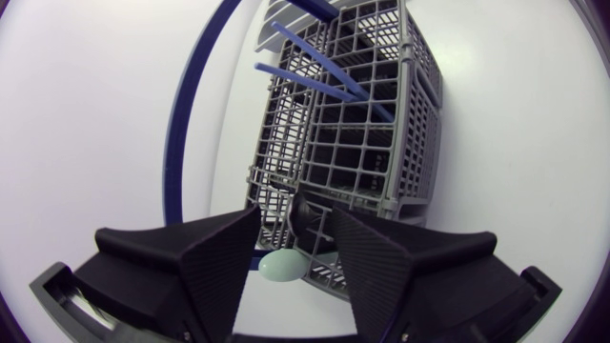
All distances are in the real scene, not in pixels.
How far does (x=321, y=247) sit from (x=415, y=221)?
79 millimetres

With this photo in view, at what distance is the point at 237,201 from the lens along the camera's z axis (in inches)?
18.84

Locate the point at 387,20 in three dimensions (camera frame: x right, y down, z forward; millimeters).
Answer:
(139, -205, 260)

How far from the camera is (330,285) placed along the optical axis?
11.9cm

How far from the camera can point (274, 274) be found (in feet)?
0.400

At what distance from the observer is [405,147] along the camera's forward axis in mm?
113

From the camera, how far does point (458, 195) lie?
0.163 metres

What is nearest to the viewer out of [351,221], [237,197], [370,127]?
[351,221]

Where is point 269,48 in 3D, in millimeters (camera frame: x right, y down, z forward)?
(-61, -244, 447)

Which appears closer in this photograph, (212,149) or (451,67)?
(451,67)

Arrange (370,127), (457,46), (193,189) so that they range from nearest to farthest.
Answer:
1. (370,127)
2. (457,46)
3. (193,189)

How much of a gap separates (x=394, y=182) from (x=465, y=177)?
126 millimetres

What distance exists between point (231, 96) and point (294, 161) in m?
0.568

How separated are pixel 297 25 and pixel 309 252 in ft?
1.276

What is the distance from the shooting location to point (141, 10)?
0.464 metres

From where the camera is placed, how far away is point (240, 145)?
525 millimetres

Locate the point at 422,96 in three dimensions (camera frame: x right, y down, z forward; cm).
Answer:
(9.7, -4.5, 14.1)

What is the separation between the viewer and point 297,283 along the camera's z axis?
0.292 meters

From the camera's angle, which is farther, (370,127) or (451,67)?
(451,67)

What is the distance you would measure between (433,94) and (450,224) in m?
0.125

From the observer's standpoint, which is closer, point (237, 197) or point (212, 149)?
point (237, 197)

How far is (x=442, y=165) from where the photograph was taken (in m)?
0.183

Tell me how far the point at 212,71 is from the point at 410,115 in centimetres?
69.4
